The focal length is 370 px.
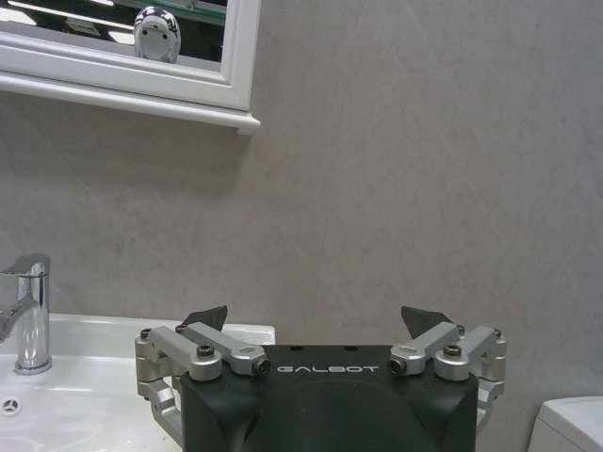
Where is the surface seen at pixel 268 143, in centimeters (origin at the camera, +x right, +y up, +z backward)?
(-5.0, 15.7, -68.9)

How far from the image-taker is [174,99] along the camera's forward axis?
543mm

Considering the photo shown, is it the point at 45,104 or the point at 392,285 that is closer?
the point at 45,104

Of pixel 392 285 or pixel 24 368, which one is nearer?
pixel 24 368

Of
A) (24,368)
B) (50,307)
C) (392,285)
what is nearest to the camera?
(24,368)

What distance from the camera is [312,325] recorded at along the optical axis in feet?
2.496

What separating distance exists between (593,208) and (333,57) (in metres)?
0.715

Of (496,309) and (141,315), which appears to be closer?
(141,315)

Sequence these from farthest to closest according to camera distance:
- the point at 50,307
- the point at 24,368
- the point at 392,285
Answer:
the point at 392,285
the point at 50,307
the point at 24,368

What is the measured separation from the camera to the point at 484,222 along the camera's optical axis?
805 mm

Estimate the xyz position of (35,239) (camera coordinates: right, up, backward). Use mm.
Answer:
(-454, -22, -635)

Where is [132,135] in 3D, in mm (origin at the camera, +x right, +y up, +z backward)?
(-285, 162, -640)

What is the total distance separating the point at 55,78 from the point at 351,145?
49.7 centimetres

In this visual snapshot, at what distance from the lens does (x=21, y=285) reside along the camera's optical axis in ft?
1.840

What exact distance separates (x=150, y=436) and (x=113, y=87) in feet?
1.715

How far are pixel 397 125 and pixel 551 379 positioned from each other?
2.472ft

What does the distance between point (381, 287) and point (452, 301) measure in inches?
7.05

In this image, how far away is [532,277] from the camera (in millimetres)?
851

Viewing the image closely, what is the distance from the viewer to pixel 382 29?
0.700m

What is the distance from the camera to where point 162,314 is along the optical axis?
0.697 meters

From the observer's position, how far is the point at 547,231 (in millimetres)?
842

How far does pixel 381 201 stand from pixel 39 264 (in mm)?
612

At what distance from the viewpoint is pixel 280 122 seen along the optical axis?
688mm
